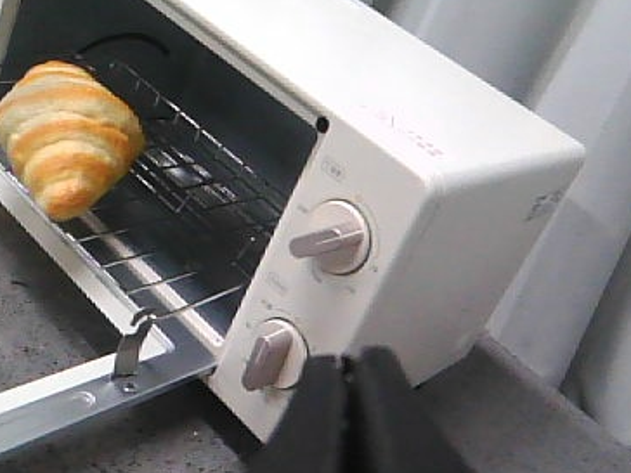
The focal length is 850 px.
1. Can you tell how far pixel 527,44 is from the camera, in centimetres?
67.7
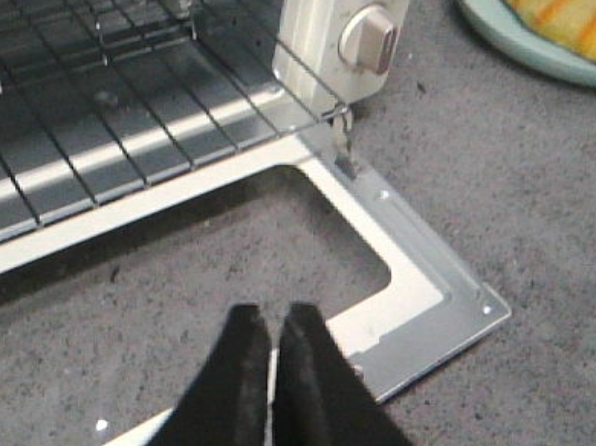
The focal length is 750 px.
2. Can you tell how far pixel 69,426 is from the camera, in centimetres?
30.7
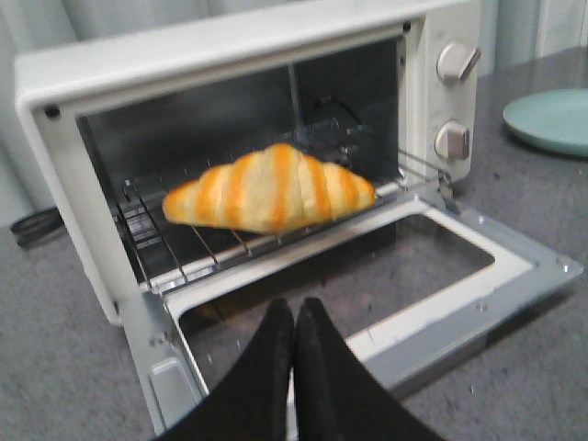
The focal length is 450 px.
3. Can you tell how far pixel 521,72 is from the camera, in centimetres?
76.1
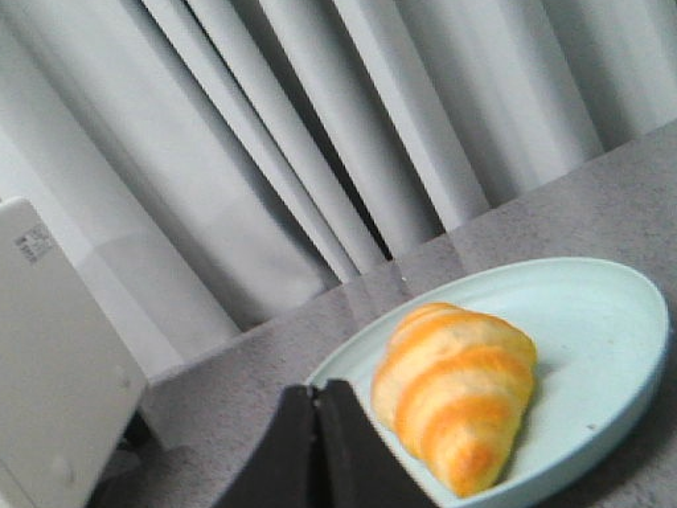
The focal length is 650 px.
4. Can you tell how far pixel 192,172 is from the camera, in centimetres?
61.6
